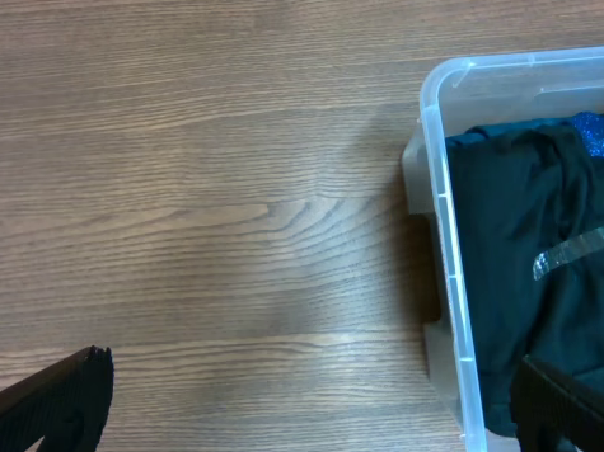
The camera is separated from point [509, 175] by 10 inches.
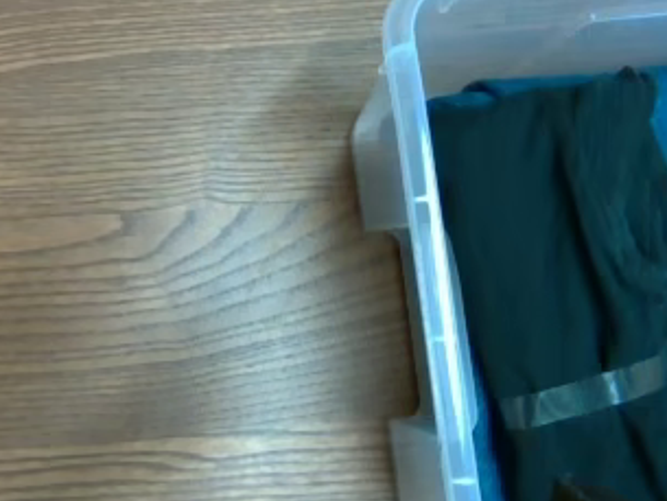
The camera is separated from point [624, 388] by 12 inches.
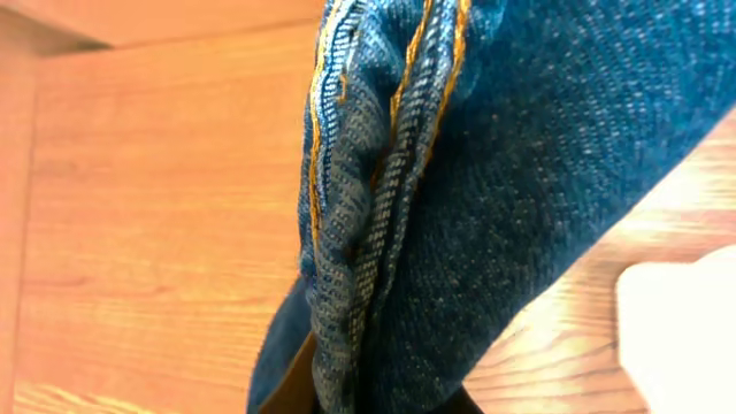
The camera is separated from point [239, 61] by 15 inches.
